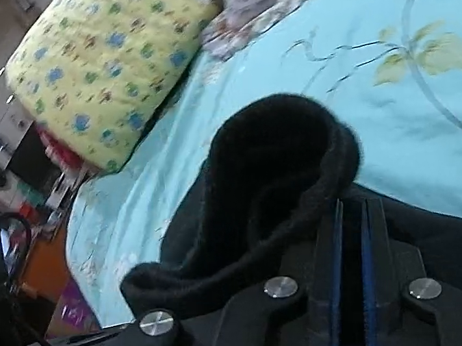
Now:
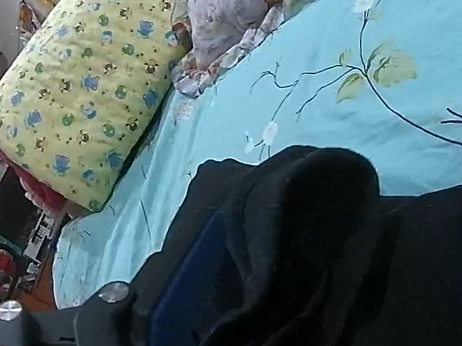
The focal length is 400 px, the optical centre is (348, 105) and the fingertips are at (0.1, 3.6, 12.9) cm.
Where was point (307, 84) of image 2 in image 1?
[343, 59]
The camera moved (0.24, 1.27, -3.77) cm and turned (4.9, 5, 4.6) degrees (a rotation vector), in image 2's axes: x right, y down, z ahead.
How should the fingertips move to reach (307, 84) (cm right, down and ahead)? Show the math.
Match in image 1: (343, 59)
Lens distortion: too large to triangulate
Depth by eye ≈ 38.8 cm
Right of the camera = (x − centre x) × depth ÷ focal length = (307 − 348) × 38.8 ÷ 400 = -4.0 cm
Down from the camera = (y − centre y) × depth ÷ focal length = (84 − 105) × 38.8 ÷ 400 = -2.0 cm
Offset = (right, down, depth) − fingertips = (-4.0, -2.0, 38.8) − (0.1, 3.6, 12.9) = (-4.1, -5.6, 25.9) cm
Would the fingertips close on that exact spot? no
